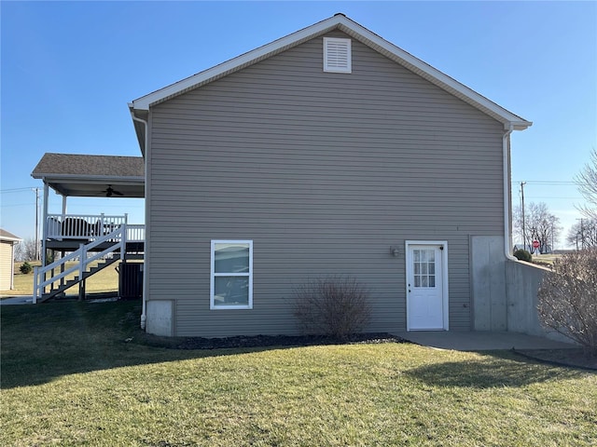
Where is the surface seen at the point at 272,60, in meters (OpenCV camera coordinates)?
(-0.59, -3.75, 10.27)

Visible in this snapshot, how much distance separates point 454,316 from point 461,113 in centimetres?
493

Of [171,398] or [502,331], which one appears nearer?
[171,398]

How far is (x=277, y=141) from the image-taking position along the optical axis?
10.1 m

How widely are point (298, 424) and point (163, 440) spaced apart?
127 centimetres

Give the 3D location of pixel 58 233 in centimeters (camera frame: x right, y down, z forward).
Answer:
(-850, 35, 1586)

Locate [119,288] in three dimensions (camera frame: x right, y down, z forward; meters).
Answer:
(-6.18, 2.24, 15.51)

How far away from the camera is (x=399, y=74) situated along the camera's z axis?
10.8 m

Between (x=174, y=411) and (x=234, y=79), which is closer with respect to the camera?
(x=174, y=411)

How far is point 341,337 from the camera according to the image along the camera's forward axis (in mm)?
9125

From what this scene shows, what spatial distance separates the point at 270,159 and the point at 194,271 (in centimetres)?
299

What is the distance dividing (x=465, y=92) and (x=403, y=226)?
3.53 m

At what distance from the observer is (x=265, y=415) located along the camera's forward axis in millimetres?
4602

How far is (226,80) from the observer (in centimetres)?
1008

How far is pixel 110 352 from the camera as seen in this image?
25.4ft

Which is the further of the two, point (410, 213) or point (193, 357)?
point (410, 213)

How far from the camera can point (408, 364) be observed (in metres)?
6.64

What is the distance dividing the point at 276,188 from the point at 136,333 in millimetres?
4281

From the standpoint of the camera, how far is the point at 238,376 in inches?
235

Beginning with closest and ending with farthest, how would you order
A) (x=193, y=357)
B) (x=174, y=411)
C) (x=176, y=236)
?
(x=174, y=411) → (x=193, y=357) → (x=176, y=236)

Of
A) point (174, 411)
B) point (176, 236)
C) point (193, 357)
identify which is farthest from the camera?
point (176, 236)

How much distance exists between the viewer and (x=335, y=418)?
4531mm

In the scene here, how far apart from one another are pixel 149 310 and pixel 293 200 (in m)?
3.88
